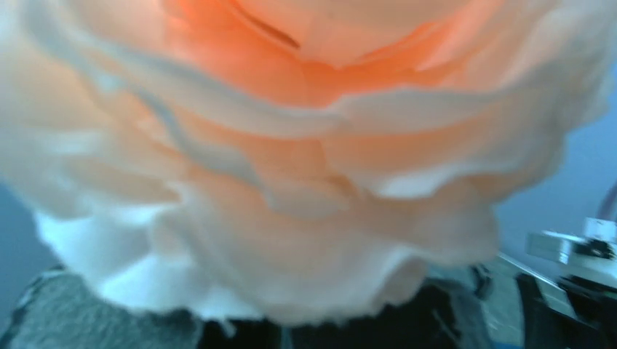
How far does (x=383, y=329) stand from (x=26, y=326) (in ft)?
0.11

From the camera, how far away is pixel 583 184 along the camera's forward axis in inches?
25.35

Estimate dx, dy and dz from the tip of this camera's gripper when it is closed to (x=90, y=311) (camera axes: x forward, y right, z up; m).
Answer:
(-0.118, -0.016, 0.004)

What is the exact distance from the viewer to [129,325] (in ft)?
0.10

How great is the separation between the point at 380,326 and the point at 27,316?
0.115 feet

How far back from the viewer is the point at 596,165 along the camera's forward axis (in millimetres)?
620

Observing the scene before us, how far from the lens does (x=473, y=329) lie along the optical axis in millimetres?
30

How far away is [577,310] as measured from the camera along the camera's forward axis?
328 millimetres

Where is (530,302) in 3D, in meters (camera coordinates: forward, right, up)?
(0.351, 0.252, -0.142)

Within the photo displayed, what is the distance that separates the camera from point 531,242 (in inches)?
13.07

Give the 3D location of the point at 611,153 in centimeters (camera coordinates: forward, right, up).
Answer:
(60.2, 58.8, 4.5)

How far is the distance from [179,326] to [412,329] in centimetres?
2.3

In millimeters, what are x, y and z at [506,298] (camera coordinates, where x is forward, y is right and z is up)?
(706, 450, -277)

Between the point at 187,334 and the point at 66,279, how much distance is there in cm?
1.5

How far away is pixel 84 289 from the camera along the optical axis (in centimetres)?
3.4

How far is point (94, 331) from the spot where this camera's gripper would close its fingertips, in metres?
0.12

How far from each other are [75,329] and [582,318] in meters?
0.45

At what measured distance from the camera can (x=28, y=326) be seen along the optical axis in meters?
0.03

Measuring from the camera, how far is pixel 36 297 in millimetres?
32
